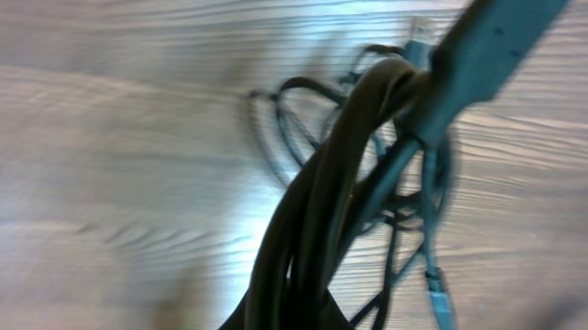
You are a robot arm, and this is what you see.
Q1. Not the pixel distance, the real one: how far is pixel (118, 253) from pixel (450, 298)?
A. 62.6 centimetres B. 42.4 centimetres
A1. B. 42.4 centimetres

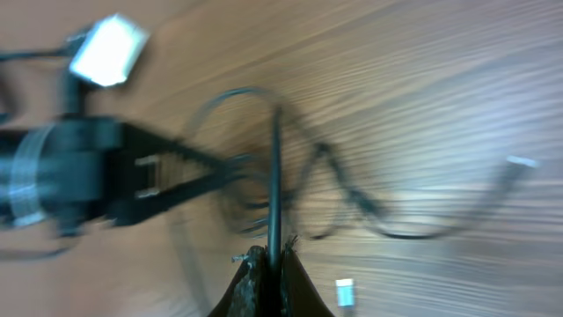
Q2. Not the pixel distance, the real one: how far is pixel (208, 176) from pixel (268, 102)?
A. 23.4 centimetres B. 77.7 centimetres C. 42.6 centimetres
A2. A. 23.4 centimetres

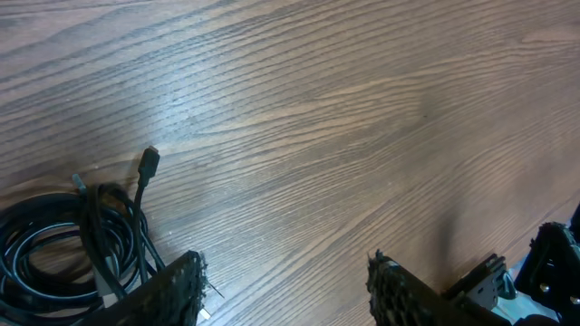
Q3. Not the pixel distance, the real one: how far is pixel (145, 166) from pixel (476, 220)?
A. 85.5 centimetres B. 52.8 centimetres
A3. B. 52.8 centimetres

